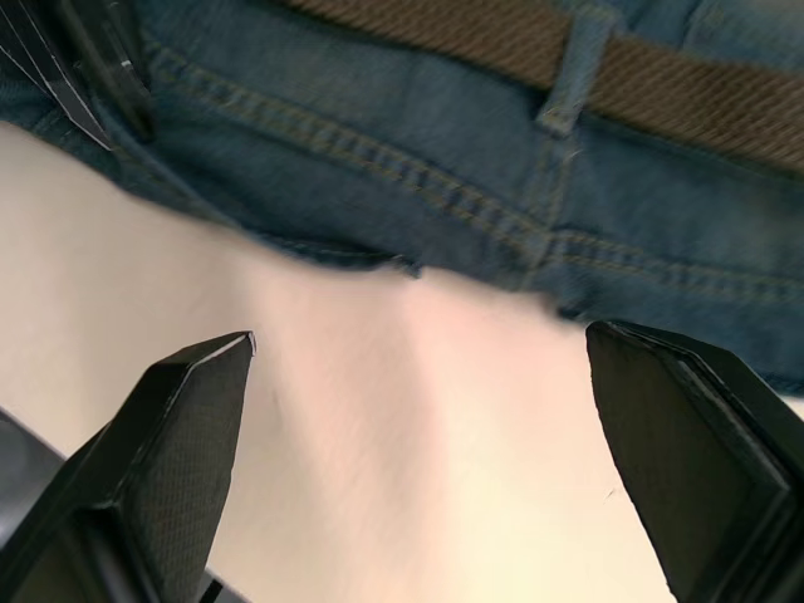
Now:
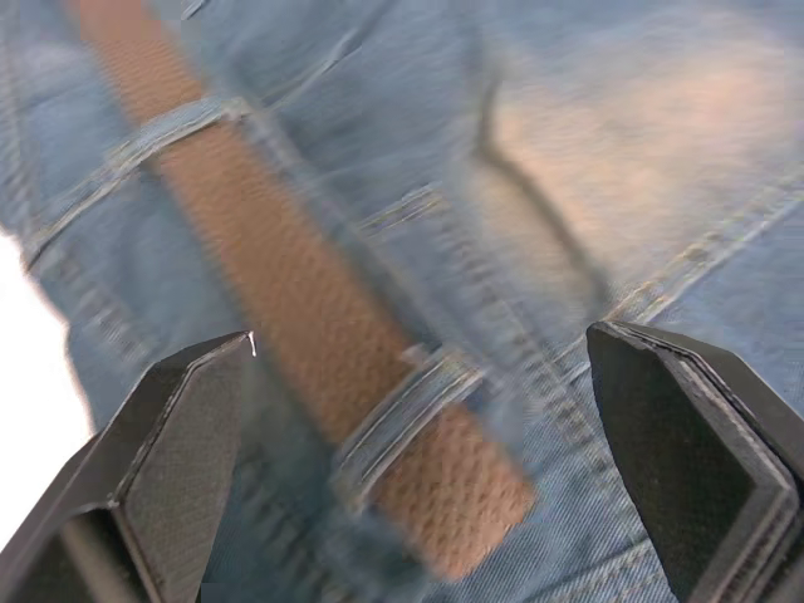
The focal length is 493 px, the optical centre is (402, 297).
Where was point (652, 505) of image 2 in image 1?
on the gripper
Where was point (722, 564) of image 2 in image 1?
on the gripper
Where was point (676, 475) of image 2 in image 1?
on the gripper
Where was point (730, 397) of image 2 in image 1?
on the gripper
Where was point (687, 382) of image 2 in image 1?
on the gripper
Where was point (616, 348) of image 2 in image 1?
on the gripper
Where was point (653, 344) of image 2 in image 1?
on the gripper
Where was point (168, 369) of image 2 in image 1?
on the gripper
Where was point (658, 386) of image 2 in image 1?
on the gripper
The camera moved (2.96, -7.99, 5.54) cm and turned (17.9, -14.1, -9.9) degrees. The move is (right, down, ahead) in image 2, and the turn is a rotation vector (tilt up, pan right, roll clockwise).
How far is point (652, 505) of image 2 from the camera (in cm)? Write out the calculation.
Same point in image 1: it moves with the camera, so can't triangulate
Depth ≈ 7.8 cm
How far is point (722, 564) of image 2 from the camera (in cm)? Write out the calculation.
Same point in image 1: it moves with the camera, so can't triangulate
Depth ≈ 6.3 cm
